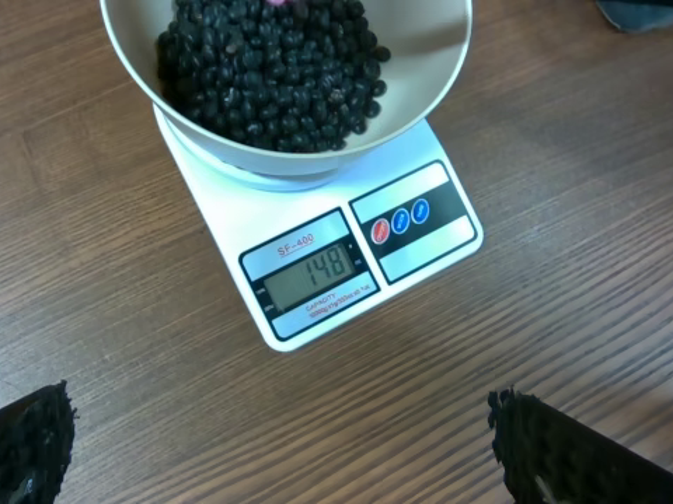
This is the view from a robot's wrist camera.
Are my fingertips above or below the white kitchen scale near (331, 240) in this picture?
below
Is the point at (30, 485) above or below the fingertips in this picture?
below
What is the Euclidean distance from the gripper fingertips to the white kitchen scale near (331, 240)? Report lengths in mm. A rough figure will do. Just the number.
179
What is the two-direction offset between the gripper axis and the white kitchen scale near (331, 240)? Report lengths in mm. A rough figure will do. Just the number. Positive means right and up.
22, -39
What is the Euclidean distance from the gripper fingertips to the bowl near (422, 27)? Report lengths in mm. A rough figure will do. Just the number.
226
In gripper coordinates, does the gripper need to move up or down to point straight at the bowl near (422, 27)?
up
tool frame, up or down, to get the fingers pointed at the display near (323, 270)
down
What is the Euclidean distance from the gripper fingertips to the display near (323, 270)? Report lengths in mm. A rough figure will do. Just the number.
174
